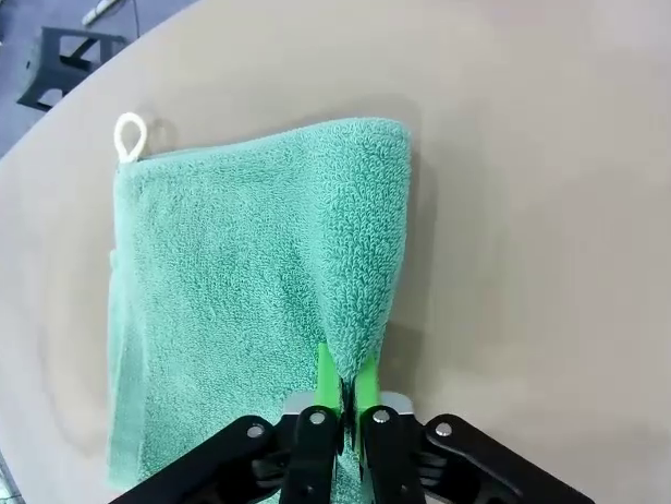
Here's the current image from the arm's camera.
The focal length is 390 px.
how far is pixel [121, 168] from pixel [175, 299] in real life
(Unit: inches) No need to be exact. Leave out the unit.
3
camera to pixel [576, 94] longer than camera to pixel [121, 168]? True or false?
false
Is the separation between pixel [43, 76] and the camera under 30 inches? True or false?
false
